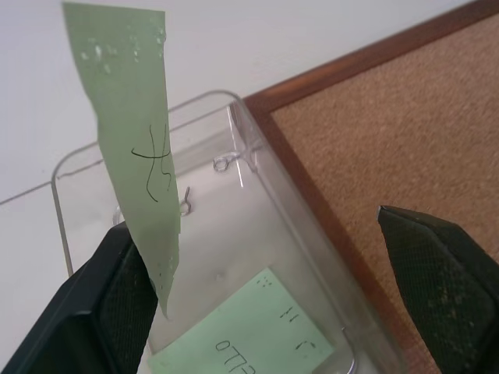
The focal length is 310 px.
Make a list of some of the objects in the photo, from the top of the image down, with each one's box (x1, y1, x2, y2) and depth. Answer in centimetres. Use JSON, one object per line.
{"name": "green sticky note", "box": [63, 3, 180, 314], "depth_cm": 6.3}
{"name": "cork board", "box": [262, 16, 499, 373], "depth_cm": 18.2}
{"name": "green sticky note", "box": [148, 269, 334, 374], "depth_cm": 15.1}

